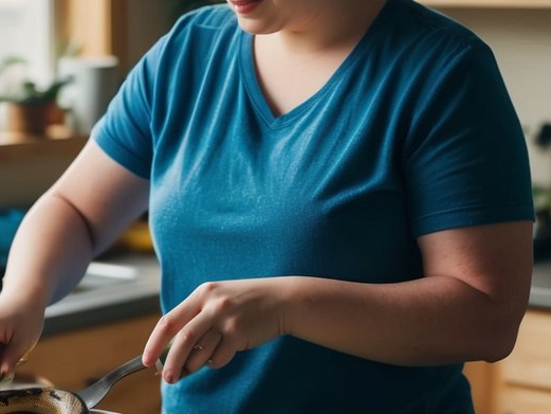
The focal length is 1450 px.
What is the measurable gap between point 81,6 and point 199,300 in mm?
2434

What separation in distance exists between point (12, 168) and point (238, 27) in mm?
1688

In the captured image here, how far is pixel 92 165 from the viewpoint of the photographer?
211 centimetres

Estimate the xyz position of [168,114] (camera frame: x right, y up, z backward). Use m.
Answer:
(-0.15, 0.13, -1.99)

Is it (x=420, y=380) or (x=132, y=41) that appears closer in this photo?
(x=420, y=380)

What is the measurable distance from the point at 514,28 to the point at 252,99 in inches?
81.8

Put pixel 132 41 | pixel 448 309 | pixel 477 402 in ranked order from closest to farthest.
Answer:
pixel 448 309 < pixel 477 402 < pixel 132 41

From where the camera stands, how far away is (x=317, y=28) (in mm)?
1886

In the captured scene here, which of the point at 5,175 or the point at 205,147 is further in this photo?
the point at 5,175

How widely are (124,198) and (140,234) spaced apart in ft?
4.95

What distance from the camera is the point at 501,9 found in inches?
152

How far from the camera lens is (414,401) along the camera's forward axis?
6.15 feet

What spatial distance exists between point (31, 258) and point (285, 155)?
0.38 metres

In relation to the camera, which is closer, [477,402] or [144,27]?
[477,402]

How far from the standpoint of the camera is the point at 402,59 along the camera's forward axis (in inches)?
71.1

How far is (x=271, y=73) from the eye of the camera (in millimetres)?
1933

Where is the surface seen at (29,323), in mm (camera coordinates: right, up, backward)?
(-308, -146, -1799)

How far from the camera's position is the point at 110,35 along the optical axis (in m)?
3.82

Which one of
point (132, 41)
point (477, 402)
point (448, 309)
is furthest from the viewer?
point (132, 41)

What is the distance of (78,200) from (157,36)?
2.00m

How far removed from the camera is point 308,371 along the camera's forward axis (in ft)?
6.08

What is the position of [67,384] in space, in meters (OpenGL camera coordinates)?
(-0.43, -0.36, -2.95)

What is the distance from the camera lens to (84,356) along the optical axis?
301cm
